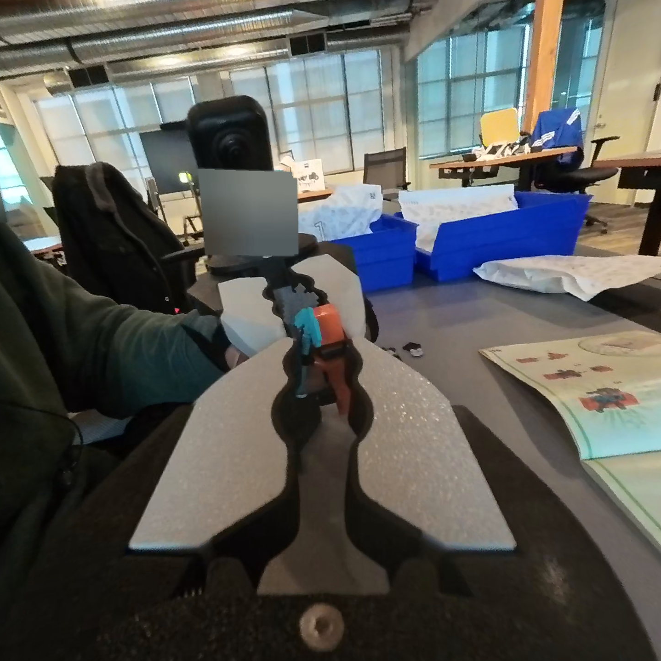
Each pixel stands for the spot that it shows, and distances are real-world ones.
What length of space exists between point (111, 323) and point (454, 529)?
40.3 centimetres

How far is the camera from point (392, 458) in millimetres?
78

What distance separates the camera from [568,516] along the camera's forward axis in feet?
0.21

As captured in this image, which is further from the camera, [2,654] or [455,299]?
[455,299]

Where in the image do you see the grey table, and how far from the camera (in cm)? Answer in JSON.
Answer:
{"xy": [478, 308], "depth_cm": 54.4}

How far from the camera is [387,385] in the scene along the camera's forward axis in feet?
0.33

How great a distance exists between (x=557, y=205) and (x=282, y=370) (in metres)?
0.71

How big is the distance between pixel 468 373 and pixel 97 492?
371 millimetres

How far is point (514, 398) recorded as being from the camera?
0.34 meters

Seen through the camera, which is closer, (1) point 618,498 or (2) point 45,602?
(2) point 45,602

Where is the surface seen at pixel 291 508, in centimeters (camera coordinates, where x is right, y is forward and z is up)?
(-0.7, 6.9, -3.5)

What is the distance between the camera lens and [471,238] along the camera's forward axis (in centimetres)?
64.8

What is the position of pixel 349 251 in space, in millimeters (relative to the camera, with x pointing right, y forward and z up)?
(12, 227, 45)

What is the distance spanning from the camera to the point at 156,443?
3.18 inches

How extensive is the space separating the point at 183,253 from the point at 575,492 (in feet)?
3.94

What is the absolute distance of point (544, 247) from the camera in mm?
693

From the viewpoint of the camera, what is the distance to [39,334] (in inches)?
12.89

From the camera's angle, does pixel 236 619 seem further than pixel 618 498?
No
